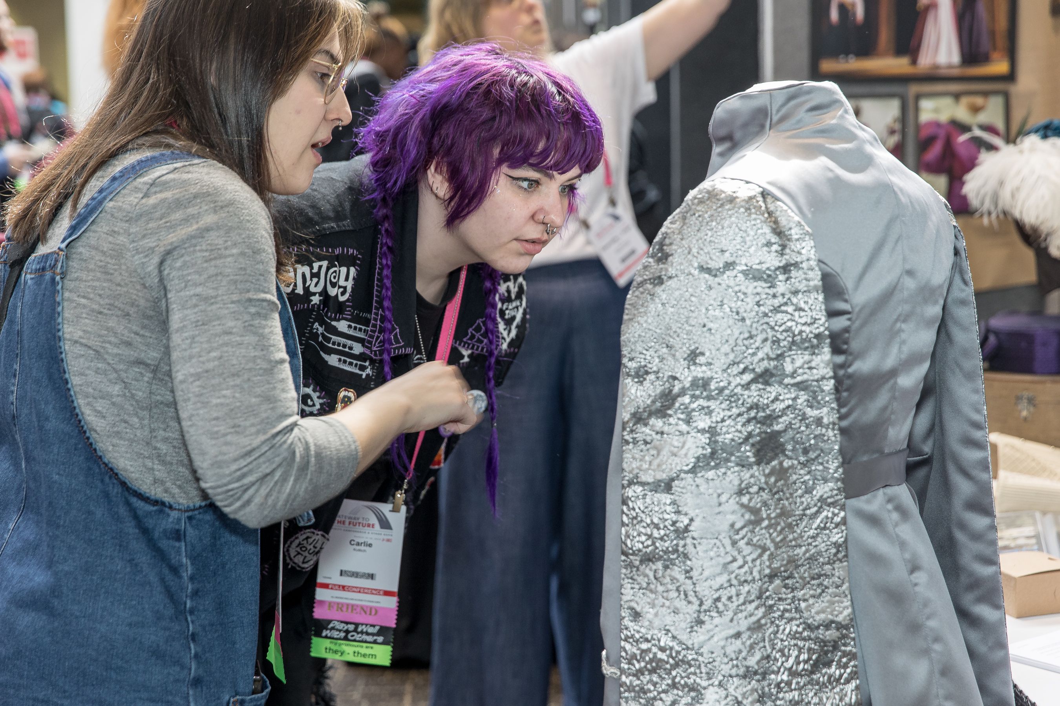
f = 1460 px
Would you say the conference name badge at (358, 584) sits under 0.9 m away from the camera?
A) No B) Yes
A

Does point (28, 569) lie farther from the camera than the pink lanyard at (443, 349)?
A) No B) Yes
A

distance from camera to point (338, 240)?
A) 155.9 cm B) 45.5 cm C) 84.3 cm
A

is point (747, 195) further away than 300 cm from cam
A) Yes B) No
B

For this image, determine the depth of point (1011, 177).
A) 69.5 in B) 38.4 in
A

